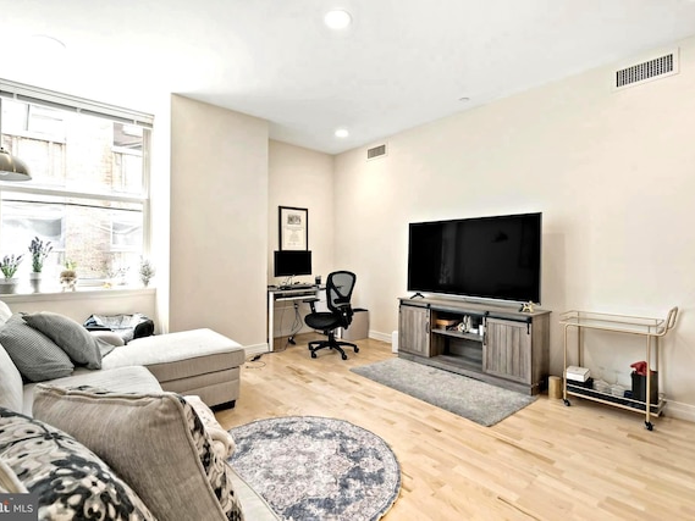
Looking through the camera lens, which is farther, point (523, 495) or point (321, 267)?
point (321, 267)

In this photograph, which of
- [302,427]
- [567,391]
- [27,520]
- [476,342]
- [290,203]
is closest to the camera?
[27,520]

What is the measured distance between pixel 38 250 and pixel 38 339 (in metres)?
2.03

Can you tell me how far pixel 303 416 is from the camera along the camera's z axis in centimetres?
276

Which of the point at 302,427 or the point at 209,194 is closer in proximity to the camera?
the point at 302,427

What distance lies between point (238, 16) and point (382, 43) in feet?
3.63

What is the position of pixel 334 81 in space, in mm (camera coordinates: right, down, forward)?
(-133, -1758, 3525)

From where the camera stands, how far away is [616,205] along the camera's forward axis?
10.4 ft

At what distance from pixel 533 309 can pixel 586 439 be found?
1.25m

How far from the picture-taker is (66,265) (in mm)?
3802

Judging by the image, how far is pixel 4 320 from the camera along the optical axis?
234cm

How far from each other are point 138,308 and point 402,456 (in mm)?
3406

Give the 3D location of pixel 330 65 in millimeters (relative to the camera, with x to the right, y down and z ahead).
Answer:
(-155, -1753, 3229)

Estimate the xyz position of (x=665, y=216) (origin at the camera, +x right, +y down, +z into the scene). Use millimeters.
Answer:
(2550, -353, 2915)

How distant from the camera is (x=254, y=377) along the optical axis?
144 inches

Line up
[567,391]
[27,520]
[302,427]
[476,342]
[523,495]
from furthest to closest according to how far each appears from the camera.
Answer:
[476,342]
[567,391]
[302,427]
[523,495]
[27,520]

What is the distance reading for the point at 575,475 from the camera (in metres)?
2.07

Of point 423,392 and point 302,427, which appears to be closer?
point 302,427

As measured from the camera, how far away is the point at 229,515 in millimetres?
776

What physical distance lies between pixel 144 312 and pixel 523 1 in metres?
4.61

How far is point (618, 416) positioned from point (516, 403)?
733mm

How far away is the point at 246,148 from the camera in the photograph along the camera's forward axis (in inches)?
174

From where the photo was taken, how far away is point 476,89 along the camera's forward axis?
371 cm
